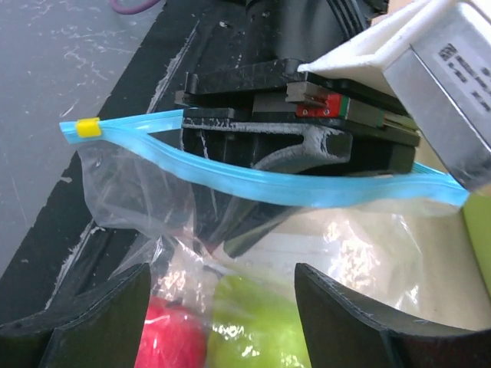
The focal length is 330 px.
Q: What is the current distance between the fingertips and the apple at (255, 340)?
A: 8.3 centimetres
